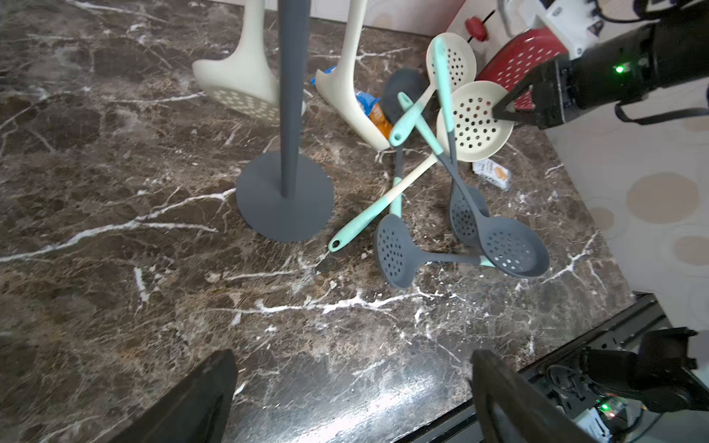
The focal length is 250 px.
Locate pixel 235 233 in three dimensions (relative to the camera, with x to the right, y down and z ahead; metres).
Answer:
(-0.153, 0.015, 0.328)

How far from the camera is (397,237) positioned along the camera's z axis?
372mm

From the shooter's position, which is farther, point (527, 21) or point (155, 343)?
point (527, 21)

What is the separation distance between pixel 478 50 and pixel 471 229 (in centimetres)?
32.1

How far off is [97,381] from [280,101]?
1.007 feet

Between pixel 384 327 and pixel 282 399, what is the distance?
0.492 feet

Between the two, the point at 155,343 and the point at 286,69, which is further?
the point at 155,343

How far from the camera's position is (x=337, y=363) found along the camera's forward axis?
1.028 ft

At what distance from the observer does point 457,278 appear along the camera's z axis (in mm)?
414

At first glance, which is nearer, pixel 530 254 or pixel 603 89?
pixel 603 89

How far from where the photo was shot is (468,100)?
363mm

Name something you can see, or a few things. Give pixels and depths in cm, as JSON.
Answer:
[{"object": "bare worktop", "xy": [115, 268], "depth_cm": 27.5}]

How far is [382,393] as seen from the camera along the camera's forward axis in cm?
31.8

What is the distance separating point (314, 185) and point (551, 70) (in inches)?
12.17

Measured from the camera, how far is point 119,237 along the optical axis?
28.7cm

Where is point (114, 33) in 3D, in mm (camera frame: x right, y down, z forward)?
(-356, -263, 371)

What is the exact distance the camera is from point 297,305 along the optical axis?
321 mm

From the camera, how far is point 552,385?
0.39m
